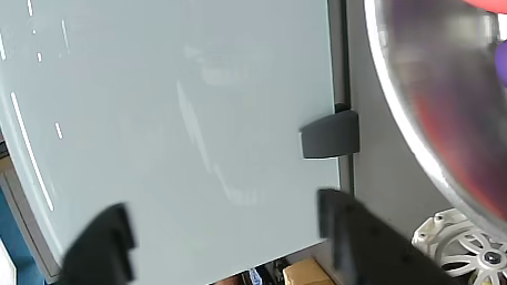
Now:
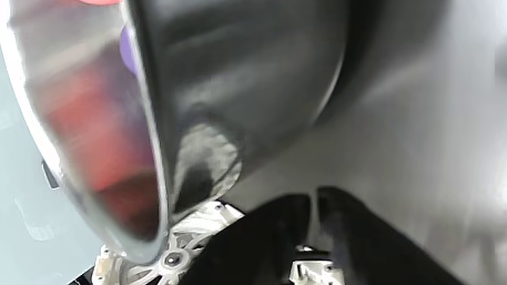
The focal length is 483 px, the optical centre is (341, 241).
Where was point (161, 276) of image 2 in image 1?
[478, 271]
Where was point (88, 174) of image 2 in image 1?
[453, 162]
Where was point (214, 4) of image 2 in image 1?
out of view
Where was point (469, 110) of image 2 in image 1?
out of view
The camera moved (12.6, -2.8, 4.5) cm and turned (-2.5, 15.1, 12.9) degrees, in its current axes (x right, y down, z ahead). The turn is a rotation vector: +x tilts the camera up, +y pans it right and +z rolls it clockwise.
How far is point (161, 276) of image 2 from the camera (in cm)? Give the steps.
Match in image 1: (478, 271)
Lens distortion: too large to triangulate
Depth by eye ≈ 29.2 cm
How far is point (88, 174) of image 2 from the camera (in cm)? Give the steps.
Match in image 1: (453, 162)
Lens distortion: too large to triangulate
Depth by eye ≈ 24.4 cm
